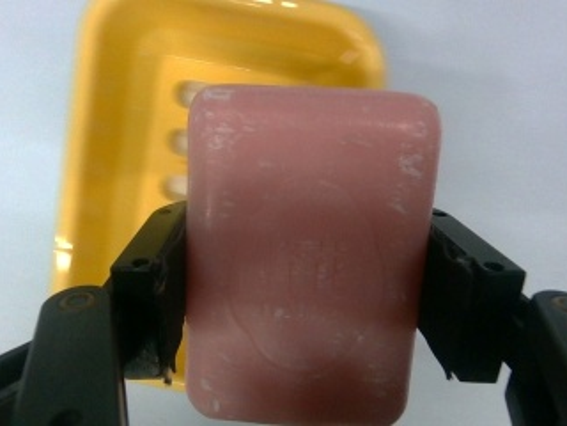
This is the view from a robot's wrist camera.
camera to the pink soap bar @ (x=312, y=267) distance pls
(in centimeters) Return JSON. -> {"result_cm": 7.1}
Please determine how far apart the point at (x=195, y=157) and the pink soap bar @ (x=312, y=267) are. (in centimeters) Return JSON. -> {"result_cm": 2.9}
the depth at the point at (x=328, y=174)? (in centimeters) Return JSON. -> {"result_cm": 6.7}
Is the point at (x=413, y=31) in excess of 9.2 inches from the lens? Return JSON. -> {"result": false}
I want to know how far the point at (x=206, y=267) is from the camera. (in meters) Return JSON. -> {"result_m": 0.073}
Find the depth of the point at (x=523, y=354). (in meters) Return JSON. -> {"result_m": 0.066}
